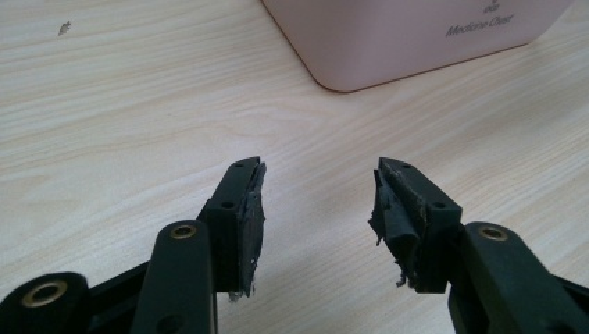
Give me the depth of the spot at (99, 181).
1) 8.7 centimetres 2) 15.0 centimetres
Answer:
2)
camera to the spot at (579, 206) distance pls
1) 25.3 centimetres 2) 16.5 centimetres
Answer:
2)
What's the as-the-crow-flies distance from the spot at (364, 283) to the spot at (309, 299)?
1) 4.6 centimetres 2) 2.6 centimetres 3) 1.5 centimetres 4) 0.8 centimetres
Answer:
2)
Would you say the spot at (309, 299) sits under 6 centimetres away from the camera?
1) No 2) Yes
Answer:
1)
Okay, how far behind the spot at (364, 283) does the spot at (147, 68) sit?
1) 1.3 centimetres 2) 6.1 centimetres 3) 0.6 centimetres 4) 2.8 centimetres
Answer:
2)
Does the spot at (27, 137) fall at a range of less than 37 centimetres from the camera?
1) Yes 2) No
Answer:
1)
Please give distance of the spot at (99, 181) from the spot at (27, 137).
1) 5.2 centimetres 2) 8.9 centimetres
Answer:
1)
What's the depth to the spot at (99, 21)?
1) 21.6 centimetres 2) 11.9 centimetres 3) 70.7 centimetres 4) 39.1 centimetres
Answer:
1)
